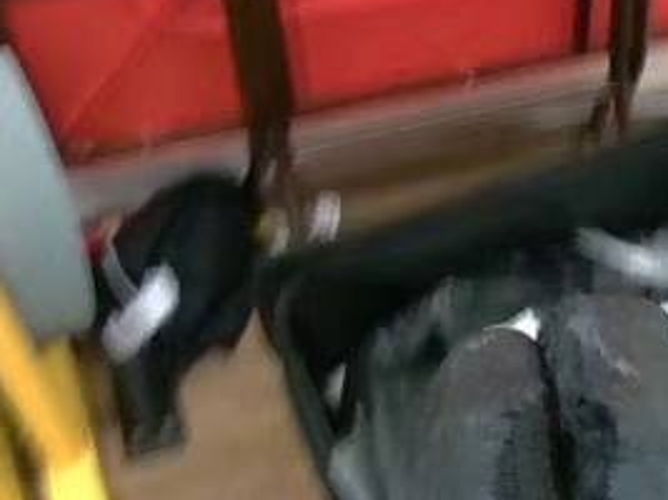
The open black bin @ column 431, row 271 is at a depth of 84cm.
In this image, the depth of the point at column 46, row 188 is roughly 86cm.
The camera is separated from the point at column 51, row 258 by 88cm.
